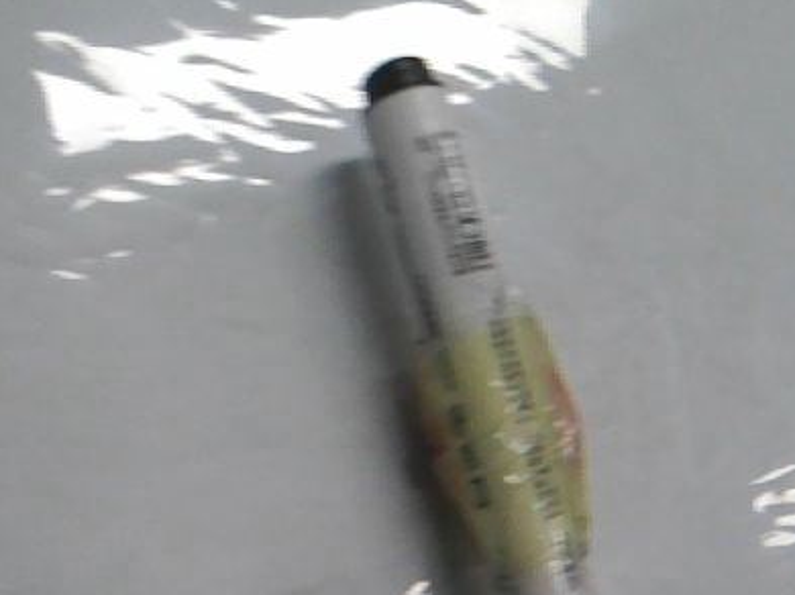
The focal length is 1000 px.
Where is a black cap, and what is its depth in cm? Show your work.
Location: (402, 72)
Opposite edges: (366, 88), (426, 68)
Span in the image = √((426 − 366)² + (88 − 68)²) = 63 px
True span ≈ 1.1 cm
Depth = focal length × true span ÷ span in the image = 1000 × 1.1 ÷ 63 = 17.5 cm
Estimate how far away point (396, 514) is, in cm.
18.8
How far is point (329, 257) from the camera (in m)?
0.190
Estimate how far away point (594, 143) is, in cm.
21.0
